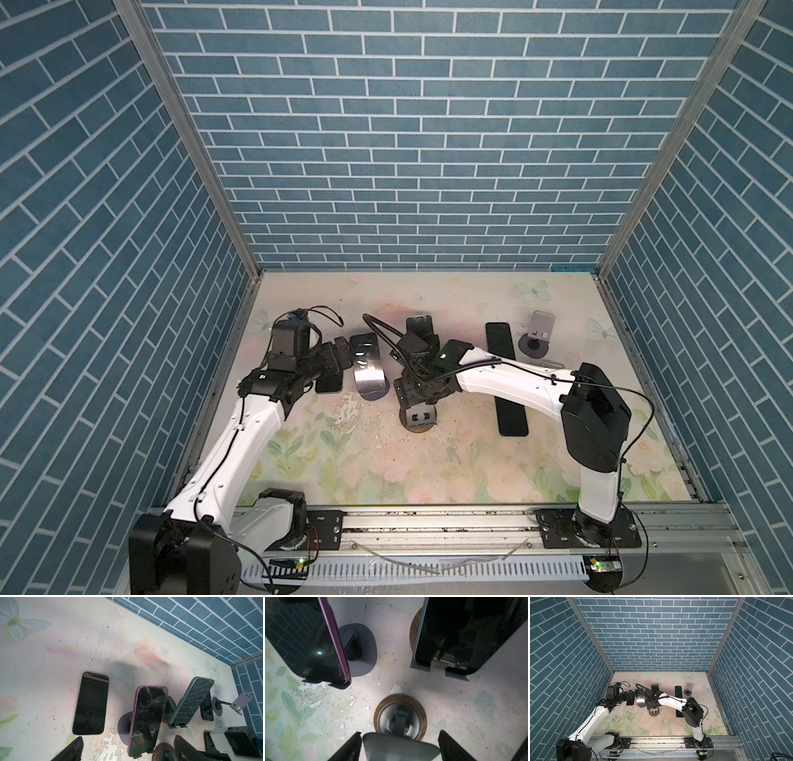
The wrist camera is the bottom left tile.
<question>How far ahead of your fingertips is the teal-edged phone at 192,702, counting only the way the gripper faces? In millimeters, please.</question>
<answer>140 millimeters</answer>
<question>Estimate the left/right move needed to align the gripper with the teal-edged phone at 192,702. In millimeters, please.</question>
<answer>175 millimeters to the right</answer>
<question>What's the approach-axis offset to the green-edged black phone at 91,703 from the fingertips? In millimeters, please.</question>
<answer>135 millimeters</answer>
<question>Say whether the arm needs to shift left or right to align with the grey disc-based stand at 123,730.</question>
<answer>Left</answer>
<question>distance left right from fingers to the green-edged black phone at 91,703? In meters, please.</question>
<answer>0.092 meters to the left</answer>
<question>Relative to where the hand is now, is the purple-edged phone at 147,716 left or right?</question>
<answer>Right</answer>
